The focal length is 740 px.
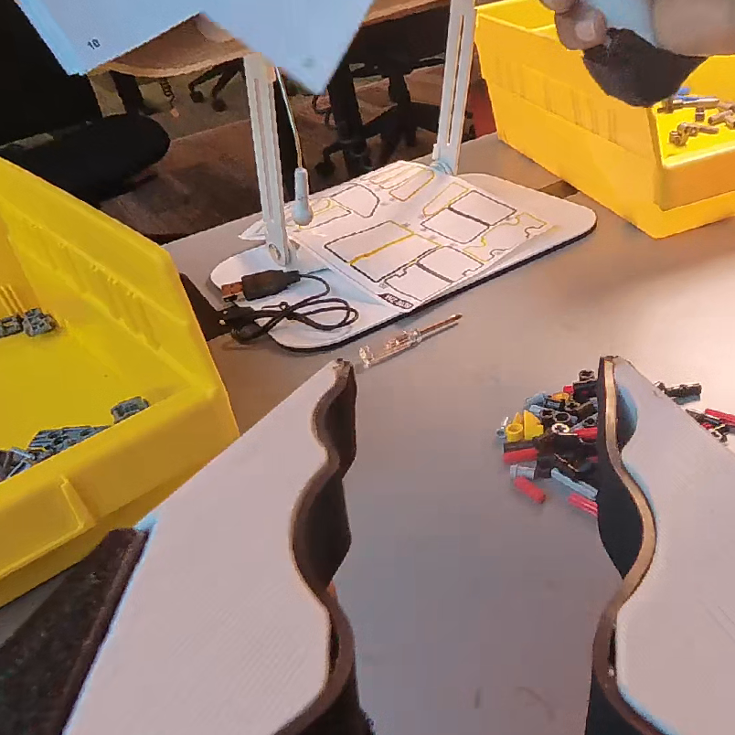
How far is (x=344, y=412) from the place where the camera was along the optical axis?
12.0 centimetres

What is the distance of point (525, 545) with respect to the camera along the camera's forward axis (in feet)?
0.849

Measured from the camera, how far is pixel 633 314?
1.230 ft

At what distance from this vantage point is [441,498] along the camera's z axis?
0.292m

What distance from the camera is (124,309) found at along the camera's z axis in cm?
35.7

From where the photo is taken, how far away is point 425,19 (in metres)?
2.073

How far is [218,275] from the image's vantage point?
52.6cm

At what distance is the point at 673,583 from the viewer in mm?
78

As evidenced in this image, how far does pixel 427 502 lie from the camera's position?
292 mm
